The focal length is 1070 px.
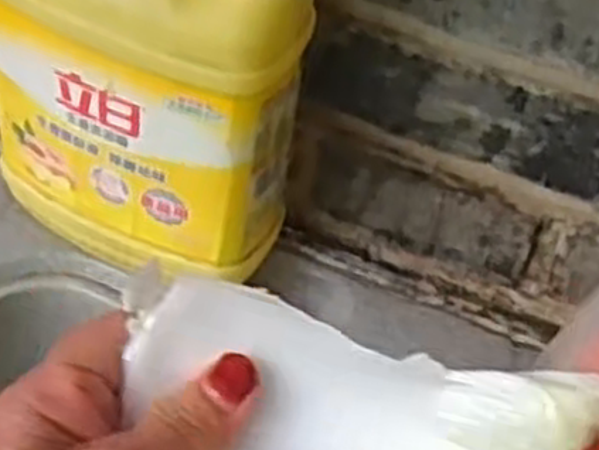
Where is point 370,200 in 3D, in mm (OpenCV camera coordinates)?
(36, -12, 542)

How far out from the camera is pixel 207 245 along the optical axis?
19.62 inches

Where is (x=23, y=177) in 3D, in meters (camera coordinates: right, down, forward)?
(-0.139, -0.024, 0.530)

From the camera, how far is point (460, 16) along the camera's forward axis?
0.453 meters

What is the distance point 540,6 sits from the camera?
432 mm

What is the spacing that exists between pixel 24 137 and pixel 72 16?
10.1 centimetres

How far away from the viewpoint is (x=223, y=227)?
0.490m

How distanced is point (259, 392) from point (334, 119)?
9.07 inches

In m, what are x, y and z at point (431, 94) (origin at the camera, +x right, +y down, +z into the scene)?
(0.058, -0.058, 0.480)

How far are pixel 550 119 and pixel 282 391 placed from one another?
0.691 ft

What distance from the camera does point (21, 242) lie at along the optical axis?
1.838ft

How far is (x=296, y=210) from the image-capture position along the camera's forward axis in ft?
1.872

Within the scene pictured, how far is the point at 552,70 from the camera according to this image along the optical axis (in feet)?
1.474

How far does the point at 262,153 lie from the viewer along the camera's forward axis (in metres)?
0.467

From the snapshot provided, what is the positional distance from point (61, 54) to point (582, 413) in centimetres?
27.4

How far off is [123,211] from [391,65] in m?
0.141

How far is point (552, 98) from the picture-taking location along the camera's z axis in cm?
45.9
